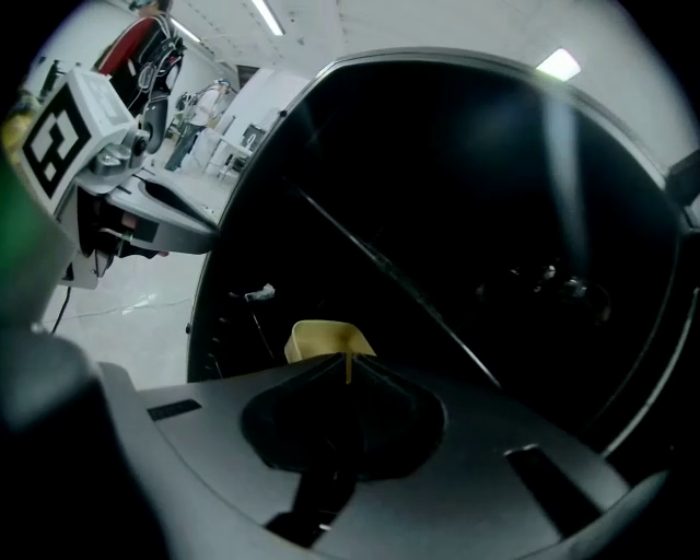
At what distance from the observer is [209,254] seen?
0.172m

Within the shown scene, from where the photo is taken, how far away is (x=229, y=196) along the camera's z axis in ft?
0.500

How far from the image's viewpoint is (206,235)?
0.120 meters

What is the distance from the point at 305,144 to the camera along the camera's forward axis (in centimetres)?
15.2

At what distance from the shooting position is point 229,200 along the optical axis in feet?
0.497

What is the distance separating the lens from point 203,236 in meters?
0.118

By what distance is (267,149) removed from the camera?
136 millimetres

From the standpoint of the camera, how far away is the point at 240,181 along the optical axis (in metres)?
0.144

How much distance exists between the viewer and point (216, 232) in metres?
0.131
